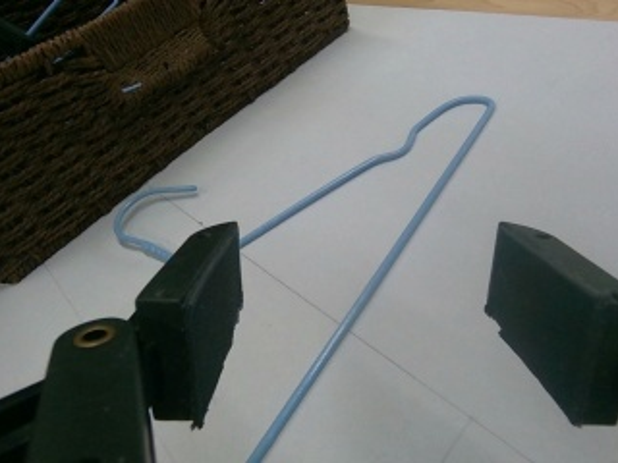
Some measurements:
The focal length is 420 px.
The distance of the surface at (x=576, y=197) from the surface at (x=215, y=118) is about 27.3 cm.
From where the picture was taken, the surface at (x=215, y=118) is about 35.7 cm away.
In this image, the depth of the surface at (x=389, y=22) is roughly 39.6 cm.
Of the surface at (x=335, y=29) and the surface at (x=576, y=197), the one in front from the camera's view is the surface at (x=576, y=197).
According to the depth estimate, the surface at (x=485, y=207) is 22.0 cm from the camera.
